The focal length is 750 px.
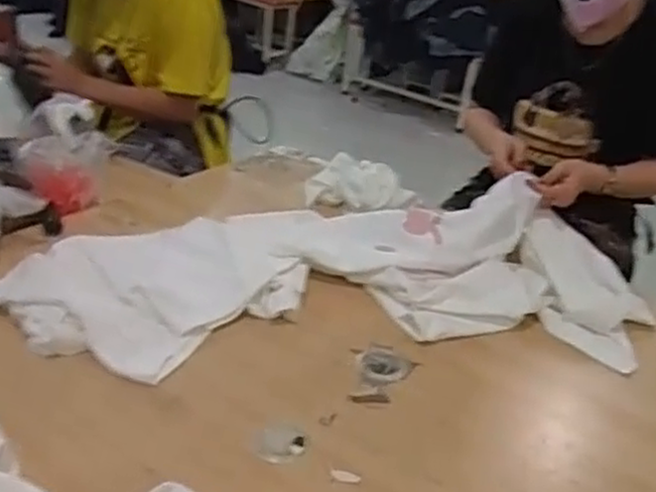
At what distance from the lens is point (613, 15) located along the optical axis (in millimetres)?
1280

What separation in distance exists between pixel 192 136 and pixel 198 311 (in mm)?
967

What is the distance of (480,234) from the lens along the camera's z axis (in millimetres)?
1180

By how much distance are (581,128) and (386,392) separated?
73.7cm

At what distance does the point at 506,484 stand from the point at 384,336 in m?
0.285

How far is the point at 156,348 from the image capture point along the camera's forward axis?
964 mm

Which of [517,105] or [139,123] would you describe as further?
[139,123]

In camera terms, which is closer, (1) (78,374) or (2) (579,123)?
(1) (78,374)

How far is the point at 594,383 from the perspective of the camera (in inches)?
39.98

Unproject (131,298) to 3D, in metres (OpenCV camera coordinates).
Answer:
(-0.264, 0.070, 1.023)

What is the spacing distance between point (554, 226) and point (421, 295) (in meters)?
0.299

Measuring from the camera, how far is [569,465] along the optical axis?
87.1 cm

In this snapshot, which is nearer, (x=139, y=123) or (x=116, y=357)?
(x=116, y=357)

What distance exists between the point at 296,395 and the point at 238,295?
0.216 meters

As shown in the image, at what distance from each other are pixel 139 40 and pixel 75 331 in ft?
3.349

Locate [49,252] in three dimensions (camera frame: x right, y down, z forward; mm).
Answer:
(-407, 9, 1113)

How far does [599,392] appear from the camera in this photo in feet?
3.286

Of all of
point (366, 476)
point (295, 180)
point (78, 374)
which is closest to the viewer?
point (366, 476)

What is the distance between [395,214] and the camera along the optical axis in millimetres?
1247

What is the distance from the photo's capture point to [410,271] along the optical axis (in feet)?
3.825

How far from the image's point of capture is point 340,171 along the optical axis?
4.598ft

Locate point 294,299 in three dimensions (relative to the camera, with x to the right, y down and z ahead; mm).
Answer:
(-48, 76, 1085)

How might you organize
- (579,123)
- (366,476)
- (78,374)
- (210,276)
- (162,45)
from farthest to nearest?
(162,45) > (579,123) > (210,276) > (78,374) > (366,476)
